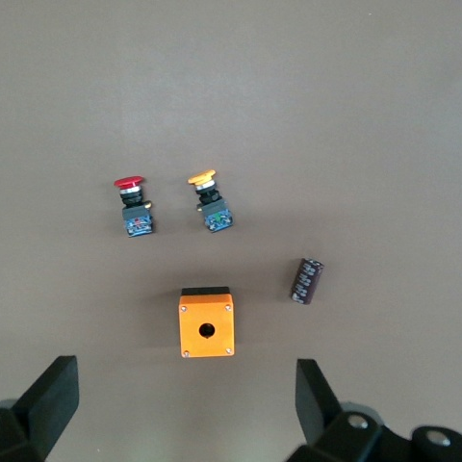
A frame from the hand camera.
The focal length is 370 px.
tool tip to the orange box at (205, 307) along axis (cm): 32.6
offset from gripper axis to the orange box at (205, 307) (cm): right: 0.1, then down: 7.8
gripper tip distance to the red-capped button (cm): 36.3
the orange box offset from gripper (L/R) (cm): right: 0.1
